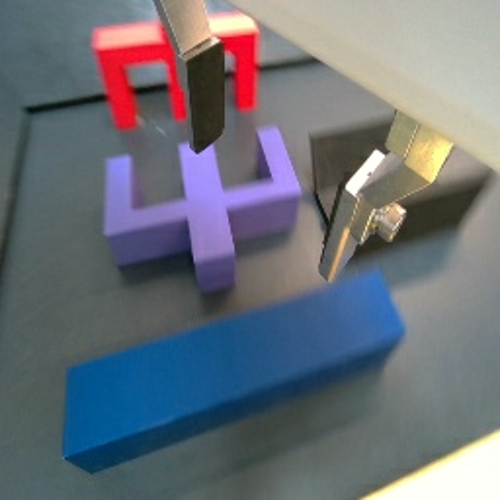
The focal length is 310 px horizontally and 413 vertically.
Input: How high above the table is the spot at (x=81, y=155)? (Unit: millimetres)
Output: 0
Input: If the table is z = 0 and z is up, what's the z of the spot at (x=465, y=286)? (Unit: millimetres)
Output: 0
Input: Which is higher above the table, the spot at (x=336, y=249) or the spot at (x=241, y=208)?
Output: spot at (x=336, y=249)
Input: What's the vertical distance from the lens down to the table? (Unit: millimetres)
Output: 206
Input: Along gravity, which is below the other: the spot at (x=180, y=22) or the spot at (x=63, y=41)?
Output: spot at (x=63, y=41)
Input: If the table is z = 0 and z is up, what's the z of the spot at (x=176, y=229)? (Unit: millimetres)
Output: 22
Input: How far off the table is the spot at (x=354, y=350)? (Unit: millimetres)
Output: 37
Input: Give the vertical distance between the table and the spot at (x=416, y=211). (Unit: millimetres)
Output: 35
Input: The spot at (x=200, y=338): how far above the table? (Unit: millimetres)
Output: 37
